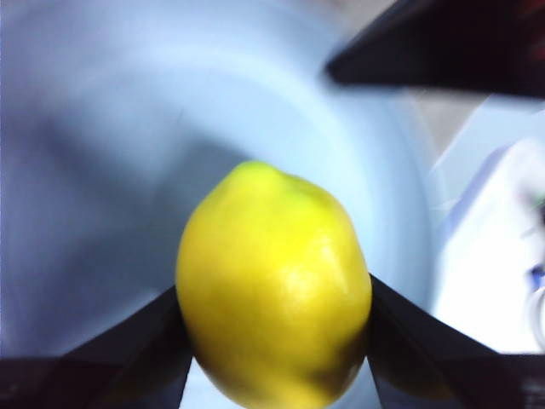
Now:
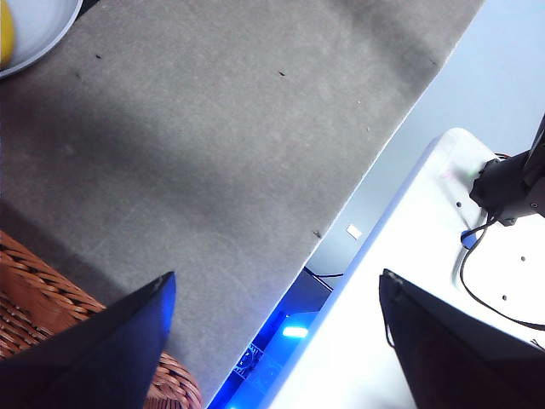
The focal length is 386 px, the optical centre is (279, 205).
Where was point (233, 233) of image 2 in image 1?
hidden
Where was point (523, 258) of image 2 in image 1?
out of view
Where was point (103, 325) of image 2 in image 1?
on the gripper
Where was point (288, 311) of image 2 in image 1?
on the gripper
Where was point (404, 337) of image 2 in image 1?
on the gripper
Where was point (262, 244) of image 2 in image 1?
hidden
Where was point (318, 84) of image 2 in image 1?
hidden
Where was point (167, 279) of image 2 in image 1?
on the gripper
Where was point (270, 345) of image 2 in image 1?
on the gripper
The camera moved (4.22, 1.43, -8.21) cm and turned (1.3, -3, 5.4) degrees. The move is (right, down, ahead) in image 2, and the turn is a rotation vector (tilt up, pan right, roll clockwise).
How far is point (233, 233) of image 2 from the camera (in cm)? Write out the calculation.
Match in image 1: hidden, so can't triangulate
Depth by eye ~ 34.1 cm
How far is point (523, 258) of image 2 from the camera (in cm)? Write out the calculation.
Match in image 1: out of view, so can't triangulate
Depth by eye ~ 41.8 cm
